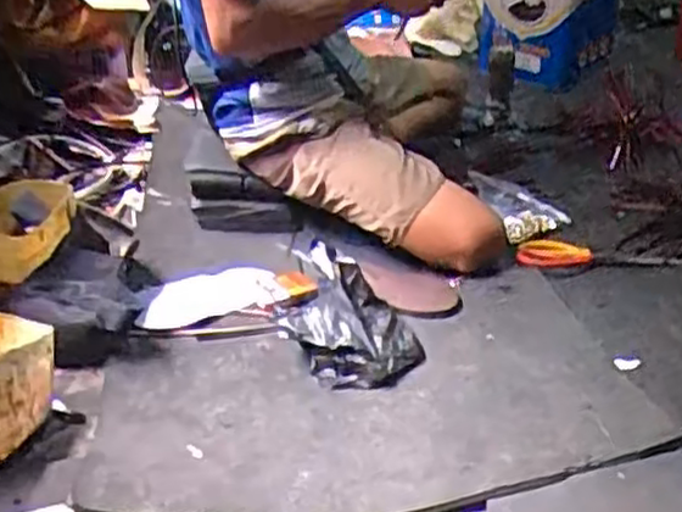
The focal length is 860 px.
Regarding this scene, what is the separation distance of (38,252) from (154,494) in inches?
18.49

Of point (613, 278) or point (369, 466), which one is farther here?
point (613, 278)

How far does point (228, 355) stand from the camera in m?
1.084

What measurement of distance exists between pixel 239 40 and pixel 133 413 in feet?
1.741

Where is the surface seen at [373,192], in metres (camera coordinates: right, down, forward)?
(0.047, -0.093, 1.251)

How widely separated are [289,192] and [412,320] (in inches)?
13.04

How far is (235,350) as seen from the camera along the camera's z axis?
1.094 metres

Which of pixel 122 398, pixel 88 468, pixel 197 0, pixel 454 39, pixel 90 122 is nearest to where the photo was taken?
pixel 88 468

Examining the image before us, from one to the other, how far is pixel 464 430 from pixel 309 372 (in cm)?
21.2

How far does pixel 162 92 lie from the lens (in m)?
1.720

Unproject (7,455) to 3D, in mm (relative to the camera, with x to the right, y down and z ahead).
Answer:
(-346, 207, 897)

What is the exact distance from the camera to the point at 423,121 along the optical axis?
1516 millimetres

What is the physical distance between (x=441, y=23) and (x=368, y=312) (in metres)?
1.047

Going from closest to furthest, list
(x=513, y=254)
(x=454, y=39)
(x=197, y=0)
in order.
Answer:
(x=197, y=0) < (x=513, y=254) < (x=454, y=39)

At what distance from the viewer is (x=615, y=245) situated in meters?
1.268

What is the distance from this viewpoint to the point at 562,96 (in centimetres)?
160.0

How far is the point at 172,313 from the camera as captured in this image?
1.169 m

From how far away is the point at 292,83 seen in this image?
123.6cm

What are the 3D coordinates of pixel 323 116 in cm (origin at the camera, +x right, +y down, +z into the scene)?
(-2.6, -20.7, 127.3)

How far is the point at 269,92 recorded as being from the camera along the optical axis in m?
1.265

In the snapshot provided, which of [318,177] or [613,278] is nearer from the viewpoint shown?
[613,278]

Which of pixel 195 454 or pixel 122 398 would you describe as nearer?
pixel 195 454

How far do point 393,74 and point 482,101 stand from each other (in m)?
0.202
